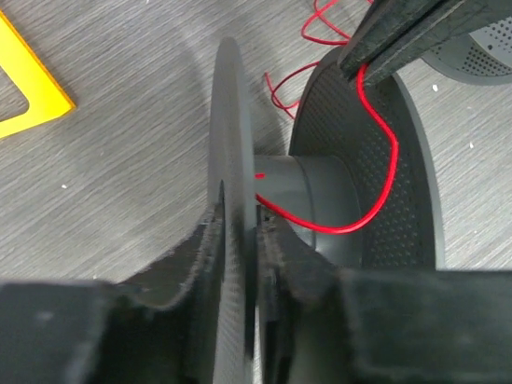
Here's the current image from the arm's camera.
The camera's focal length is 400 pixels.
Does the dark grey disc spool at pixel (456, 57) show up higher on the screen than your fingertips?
Yes.
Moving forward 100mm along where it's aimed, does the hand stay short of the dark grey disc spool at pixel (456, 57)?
Yes.
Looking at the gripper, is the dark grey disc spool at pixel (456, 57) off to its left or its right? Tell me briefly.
The dark grey disc spool at pixel (456, 57) lies to the gripper's right.
